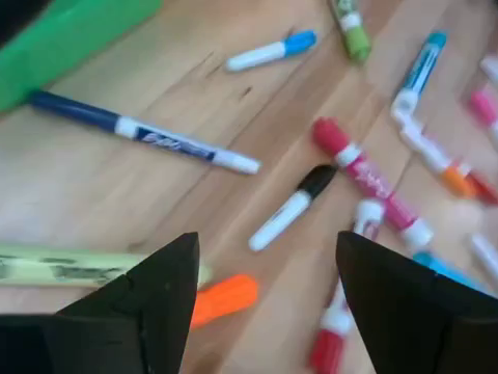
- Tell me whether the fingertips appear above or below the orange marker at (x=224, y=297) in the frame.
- In the frame, the fingertips are above the orange marker at (x=224, y=297).
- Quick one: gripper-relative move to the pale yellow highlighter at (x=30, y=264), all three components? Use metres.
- That's 0.104 metres left, 0.027 metres down and 0.032 metres forward.
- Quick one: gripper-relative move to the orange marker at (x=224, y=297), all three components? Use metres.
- That's 0.019 metres left, 0.061 metres down and 0.054 metres forward.
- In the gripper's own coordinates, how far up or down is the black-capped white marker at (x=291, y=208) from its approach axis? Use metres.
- For the arm to point straight at the black-capped white marker at (x=291, y=208), its up/down shift in the gripper frame is 0.030 metres down.
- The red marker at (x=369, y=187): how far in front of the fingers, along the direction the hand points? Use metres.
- Roughly 0.134 metres.
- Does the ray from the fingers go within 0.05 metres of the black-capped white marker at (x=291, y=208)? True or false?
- True
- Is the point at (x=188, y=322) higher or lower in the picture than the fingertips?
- In the picture, the point at (x=188, y=322) appears lower than the fingertips.
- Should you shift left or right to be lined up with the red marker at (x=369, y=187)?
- Looks like right.
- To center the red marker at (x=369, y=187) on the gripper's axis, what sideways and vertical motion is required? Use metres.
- The alignment correction needed for the red marker at (x=369, y=187) in the gripper's frame is 0.083 metres right and 0.026 metres down.
